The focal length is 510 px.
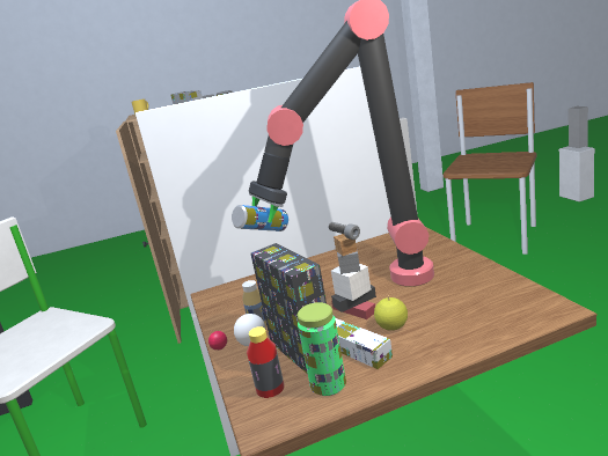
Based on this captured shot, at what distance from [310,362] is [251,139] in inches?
31.01

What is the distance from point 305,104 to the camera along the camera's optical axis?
107.2 cm

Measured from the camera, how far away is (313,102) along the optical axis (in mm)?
1074

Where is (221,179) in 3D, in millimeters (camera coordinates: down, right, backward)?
(-140, -239, -1467)

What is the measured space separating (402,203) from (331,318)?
392 millimetres

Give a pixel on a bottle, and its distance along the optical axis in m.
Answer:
(253, 300), 1.102 m

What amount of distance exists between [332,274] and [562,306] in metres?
0.463

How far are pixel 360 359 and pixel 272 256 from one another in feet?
0.831

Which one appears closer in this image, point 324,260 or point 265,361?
point 265,361

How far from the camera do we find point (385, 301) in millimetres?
1026

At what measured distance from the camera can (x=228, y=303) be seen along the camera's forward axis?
1.267m

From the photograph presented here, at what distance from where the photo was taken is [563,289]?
234.3cm

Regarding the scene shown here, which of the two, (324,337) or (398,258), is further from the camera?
(398,258)

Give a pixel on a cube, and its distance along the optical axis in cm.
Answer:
(351, 282), 106.8 cm

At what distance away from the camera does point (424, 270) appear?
1178 mm

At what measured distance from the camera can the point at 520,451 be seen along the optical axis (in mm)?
1566

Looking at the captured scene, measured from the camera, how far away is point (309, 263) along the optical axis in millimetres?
905

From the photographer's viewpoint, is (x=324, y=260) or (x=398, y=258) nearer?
(x=398, y=258)

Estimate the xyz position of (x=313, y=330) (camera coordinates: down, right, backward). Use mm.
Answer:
(168, 15, -837)
